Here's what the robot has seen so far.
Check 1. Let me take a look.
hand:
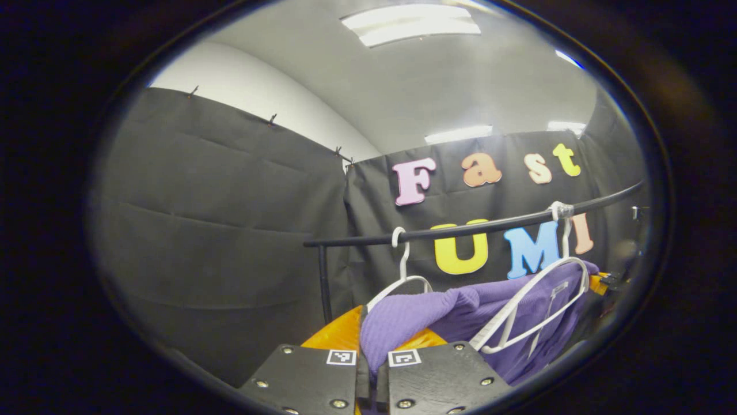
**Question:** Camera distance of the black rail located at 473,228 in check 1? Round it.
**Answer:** The estimated depth of the black rail located at 473,228 in check 1 from the camera is 24 centimetres.

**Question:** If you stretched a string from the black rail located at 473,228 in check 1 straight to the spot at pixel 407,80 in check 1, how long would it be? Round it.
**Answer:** The distance separating the black rail located at 473,228 in check 1 and the spot at pixel 407,80 in check 1 is roughly 242 centimetres.

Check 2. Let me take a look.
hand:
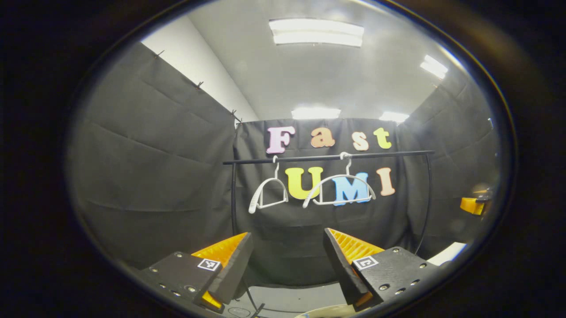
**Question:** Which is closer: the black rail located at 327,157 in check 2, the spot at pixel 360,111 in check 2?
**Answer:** Between the black rail located at 327,157 in check 2 and the spot at pixel 360,111 in check 2, the one more in the foreground is the black rail located at 327,157 in check 2.

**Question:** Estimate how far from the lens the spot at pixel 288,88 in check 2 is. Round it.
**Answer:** Looking through the camera, the spot at pixel 288,88 in check 2 is about 256 centimetres away.

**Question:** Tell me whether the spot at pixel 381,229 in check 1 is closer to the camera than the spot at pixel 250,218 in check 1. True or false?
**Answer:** False.

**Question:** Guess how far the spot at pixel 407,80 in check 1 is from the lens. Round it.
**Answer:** The depth of the spot at pixel 407,80 in check 1 is 172 centimetres.

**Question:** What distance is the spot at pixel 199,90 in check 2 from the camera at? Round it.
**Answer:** The depth of the spot at pixel 199,90 in check 2 is 97 centimetres.

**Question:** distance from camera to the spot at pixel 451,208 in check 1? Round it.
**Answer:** The spot at pixel 451,208 in check 1 sits 94 centimetres from the camera.

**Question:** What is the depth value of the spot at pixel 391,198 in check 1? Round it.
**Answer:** The spot at pixel 391,198 in check 1 is at a depth of 116 centimetres.

